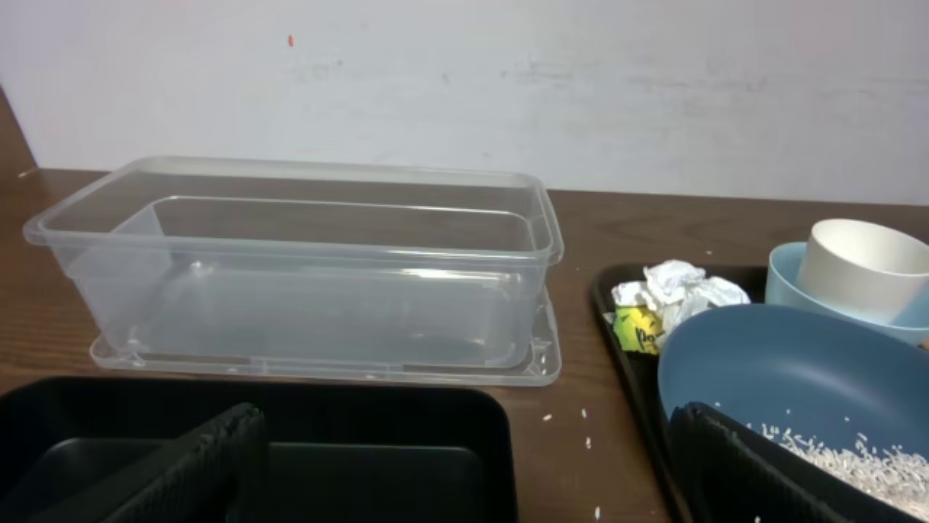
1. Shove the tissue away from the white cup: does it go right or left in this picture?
Left
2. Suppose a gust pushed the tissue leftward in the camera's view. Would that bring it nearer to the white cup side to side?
No
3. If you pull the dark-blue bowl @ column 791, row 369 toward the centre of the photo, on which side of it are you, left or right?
Left
